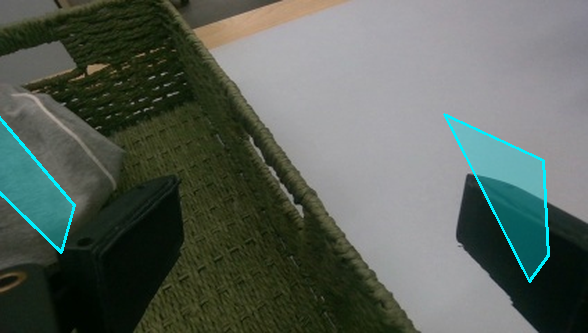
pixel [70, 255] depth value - 5.7 cm
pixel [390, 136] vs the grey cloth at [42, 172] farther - Pixel [390, 136]
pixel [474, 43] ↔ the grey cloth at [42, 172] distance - 48.3 cm
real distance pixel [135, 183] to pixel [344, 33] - 32.7 cm
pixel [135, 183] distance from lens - 26.9 cm
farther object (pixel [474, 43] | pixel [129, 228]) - Pixel [474, 43]
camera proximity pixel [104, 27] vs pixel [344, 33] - Pixel [104, 27]
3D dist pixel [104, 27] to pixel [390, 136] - 27.5 cm
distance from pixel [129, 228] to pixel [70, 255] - 1.2 cm
